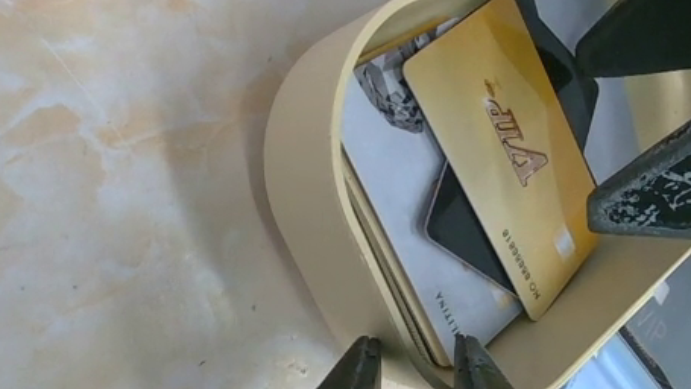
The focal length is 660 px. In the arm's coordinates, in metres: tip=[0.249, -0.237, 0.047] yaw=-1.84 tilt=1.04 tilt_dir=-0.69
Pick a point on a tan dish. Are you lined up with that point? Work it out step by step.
Tan dish: pixel (541, 350)
Spot straight below the gripper: (416, 352)
Error right in the image ~ 0.047 m
Error up in the image ~ -0.002 m
Image right, in the arm's axes = (cos(yaw), sin(yaw)) = (cos(-1.84), sin(-1.84)) = (-0.266, -0.964)
Image up, in the arm's axes = (-sin(yaw), cos(yaw)) = (0.964, -0.266)
Move = error right * image right + error up * image up = 0.047 * (-0.266, -0.964) + (-0.002) * (0.964, -0.266) = (-0.014, -0.045) m
New position = tip + move = (0.249, -0.237) + (-0.014, -0.045) = (0.235, -0.282) m
Distance to move = sqrt((-0.014)**2 + (-0.045)**2) = 0.047 m
Lined up (within 0.02 m)? 0.047 >= 0.02, so no
